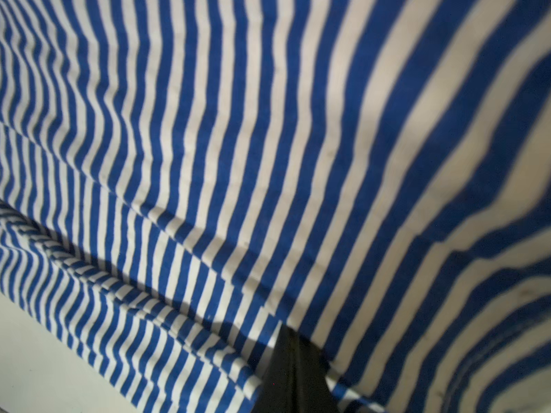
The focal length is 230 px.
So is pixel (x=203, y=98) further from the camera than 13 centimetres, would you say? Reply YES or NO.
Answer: NO
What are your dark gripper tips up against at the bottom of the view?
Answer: Striped fabric
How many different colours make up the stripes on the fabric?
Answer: Two
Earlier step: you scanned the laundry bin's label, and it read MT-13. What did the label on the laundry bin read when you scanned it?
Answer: The laundry bin's label read MT-13.
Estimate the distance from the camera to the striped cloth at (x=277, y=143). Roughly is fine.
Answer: 8 centimetres
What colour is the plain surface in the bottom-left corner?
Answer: Pale grey or white
